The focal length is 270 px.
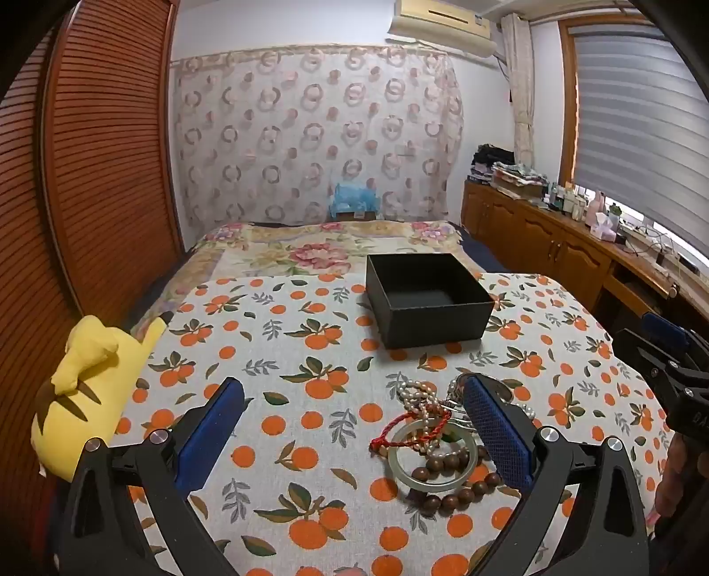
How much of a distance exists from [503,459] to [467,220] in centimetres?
245.4

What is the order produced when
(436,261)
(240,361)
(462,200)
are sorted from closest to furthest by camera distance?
(240,361)
(436,261)
(462,200)

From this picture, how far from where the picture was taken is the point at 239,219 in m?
2.024

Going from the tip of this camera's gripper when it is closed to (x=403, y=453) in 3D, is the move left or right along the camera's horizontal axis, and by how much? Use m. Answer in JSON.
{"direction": "right", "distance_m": 0.041}

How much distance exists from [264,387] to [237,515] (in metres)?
0.132

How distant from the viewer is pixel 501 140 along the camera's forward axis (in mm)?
1856

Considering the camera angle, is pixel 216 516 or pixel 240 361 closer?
pixel 216 516

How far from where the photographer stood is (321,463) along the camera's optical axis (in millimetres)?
190

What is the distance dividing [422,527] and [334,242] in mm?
1271

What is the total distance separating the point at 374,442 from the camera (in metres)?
0.202

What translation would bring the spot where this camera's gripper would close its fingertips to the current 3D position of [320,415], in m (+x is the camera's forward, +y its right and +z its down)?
(0.099, -0.030, 0.068)

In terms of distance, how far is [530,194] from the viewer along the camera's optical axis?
1.489 m

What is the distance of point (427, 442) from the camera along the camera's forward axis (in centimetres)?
20.5

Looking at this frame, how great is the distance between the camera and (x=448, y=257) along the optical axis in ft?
1.255

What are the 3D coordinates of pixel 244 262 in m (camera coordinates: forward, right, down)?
(1.105, -0.474, -0.167)

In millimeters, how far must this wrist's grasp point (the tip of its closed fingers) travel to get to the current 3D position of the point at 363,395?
132

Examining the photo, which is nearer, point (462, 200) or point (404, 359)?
point (404, 359)

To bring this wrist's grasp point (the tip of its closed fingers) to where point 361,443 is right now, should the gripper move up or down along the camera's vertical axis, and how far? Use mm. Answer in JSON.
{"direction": "down", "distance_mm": 84}

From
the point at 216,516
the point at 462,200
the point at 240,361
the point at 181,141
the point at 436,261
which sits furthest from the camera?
the point at 462,200

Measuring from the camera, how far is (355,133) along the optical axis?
5.956 feet

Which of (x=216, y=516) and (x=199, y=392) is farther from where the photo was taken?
(x=199, y=392)

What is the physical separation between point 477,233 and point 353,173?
112.9 cm

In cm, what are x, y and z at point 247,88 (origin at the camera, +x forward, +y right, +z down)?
(146.0, -79.5, -159.6)

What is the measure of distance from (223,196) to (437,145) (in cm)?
177.7

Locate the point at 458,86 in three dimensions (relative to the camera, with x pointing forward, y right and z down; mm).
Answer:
(1614, 868, -1784)

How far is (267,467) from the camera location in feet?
0.599

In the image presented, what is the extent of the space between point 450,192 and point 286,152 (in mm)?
1418
